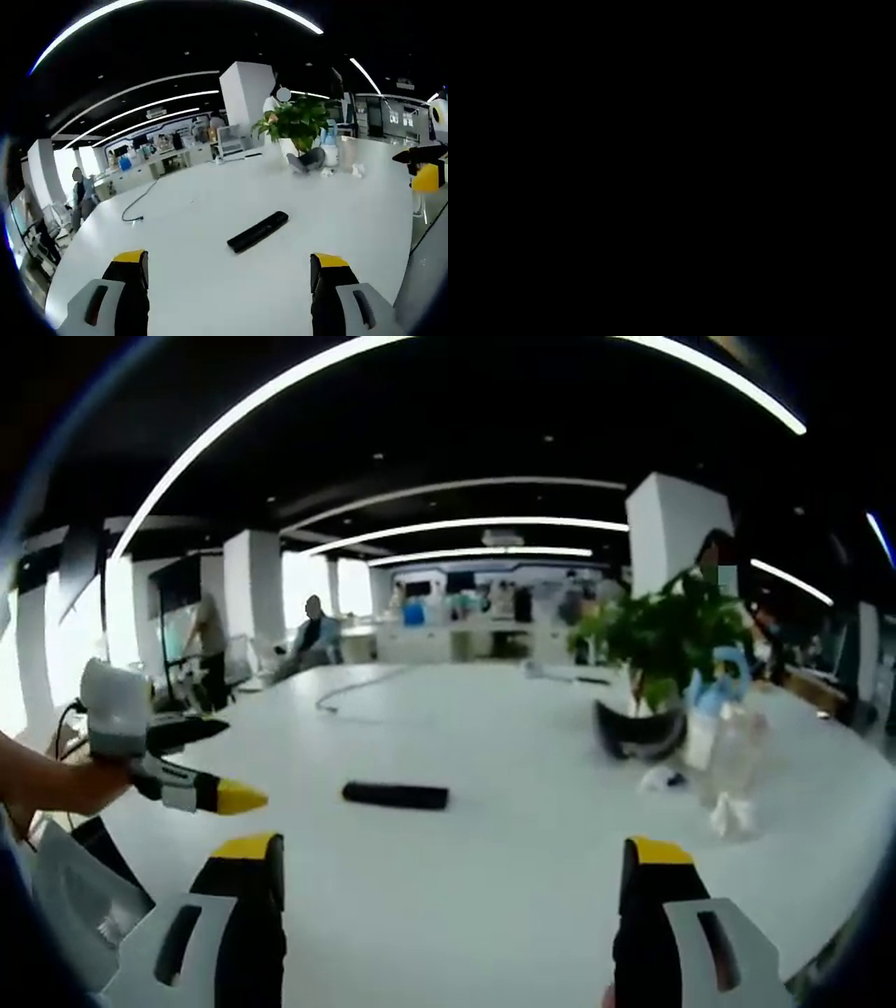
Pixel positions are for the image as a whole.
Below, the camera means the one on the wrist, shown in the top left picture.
Which object, the slim black remote control at [257, 231] or the potted green plant at [297, 126], has more distance to the camera? the potted green plant
How far from the camera would you say the white table at [211, 203] is? about 48 centimeters
What's the distance to the spot at [206, 112] from the camera position? about 464 centimeters
So how far away from us is the spot at [229, 84] in this picture? about 297 centimeters
which is deeper the spot at [200, 139] or the spot at [320, 162] the spot at [200, 139]
Tell me the distance between the camera and the spot at [168, 155]. about 275 centimeters
